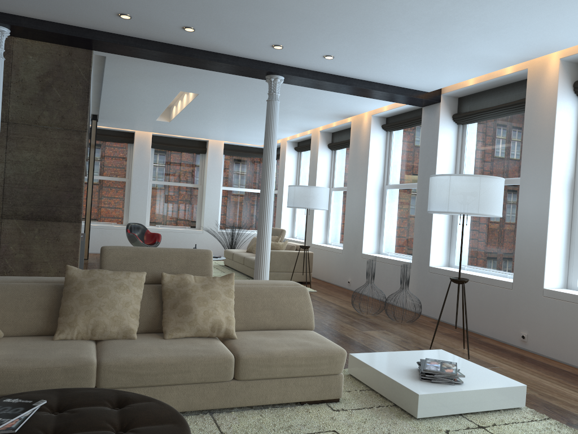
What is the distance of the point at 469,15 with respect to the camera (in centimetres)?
416

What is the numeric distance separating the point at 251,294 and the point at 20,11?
3.56m

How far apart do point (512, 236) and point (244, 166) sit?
876 cm

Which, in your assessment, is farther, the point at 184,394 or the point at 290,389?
the point at 290,389

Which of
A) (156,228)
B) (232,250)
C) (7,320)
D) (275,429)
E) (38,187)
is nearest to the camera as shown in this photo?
(275,429)

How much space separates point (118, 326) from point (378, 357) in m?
1.96

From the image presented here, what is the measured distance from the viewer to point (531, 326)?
5.17m

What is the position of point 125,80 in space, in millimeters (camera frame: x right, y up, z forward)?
(-2339, 1951, 7164)

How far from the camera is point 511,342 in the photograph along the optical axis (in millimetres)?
5400

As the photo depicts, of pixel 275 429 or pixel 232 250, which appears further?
pixel 232 250

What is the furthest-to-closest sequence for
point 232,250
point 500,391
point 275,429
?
point 232,250, point 500,391, point 275,429

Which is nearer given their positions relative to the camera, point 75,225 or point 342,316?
point 75,225

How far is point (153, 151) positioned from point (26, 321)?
1007cm

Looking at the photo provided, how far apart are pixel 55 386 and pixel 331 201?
8065 millimetres

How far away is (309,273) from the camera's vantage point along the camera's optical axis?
908 centimetres

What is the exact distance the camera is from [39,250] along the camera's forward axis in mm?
5386

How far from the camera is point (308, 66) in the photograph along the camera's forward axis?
19.3 ft

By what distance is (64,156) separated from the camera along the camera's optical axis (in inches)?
214

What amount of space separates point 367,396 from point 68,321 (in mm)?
2039

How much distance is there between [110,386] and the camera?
2779 millimetres

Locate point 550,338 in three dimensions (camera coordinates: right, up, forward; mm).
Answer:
(2589, -1206, 4964)

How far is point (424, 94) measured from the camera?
262 inches

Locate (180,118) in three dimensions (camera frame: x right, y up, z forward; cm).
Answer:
(-217, 196, 1000)
